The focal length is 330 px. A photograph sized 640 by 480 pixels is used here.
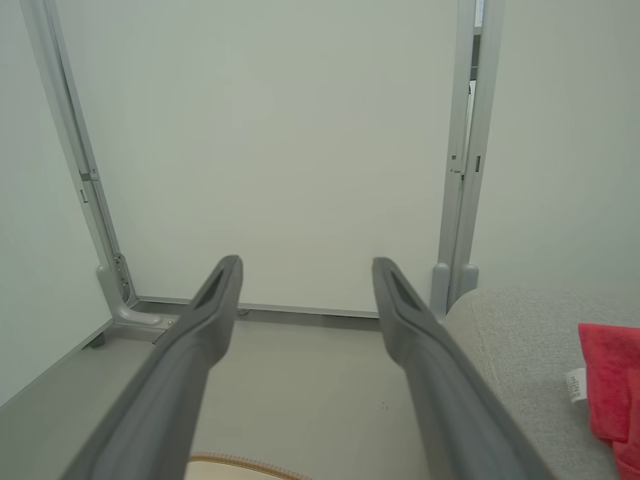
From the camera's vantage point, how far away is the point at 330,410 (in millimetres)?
725

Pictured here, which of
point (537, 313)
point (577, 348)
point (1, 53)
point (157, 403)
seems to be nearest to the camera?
point (157, 403)

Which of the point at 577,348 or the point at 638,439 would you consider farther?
the point at 577,348

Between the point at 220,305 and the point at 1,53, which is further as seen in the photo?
the point at 1,53

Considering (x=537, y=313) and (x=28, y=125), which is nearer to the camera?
(x=537, y=313)

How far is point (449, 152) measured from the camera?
0.757 meters

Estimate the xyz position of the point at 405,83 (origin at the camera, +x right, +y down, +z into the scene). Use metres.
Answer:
(0.184, -0.340, 0.721)

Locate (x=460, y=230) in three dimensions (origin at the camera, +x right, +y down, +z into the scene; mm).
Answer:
(338, -23, 814)

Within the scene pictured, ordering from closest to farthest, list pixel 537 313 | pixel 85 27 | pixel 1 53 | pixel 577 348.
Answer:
1. pixel 577 348
2. pixel 537 313
3. pixel 1 53
4. pixel 85 27

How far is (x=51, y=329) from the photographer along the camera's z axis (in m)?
0.742

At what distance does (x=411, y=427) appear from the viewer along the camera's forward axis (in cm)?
67.7

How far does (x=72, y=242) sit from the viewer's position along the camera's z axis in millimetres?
797

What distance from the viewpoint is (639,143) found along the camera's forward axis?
0.686 m

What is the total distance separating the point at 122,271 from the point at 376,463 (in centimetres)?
91.1

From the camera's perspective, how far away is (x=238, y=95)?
2.557ft

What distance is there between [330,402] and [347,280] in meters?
0.312

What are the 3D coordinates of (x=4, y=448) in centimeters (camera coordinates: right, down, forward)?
(-69.7, 46.4, 63.4)

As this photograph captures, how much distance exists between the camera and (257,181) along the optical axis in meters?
0.852

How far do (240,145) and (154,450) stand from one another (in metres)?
0.836

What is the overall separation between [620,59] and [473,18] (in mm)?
290

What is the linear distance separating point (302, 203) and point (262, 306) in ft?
1.170

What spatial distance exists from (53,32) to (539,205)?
1.246 meters

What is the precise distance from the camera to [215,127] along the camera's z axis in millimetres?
816
